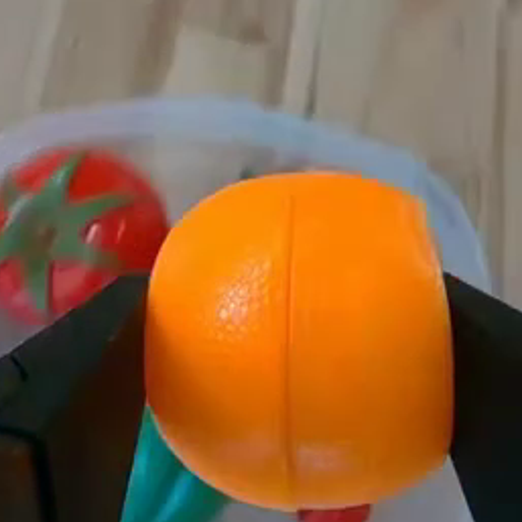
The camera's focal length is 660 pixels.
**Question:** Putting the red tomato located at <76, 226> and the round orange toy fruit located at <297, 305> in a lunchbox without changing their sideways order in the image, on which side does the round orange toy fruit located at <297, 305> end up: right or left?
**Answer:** Right.

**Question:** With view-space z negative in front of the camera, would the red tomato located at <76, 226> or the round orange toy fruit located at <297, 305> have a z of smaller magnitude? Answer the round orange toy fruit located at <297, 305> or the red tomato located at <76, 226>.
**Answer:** The round orange toy fruit.

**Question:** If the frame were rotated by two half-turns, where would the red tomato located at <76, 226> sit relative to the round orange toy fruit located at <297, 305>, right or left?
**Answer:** Left.

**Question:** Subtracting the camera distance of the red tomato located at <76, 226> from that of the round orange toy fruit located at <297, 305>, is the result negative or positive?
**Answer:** Negative.

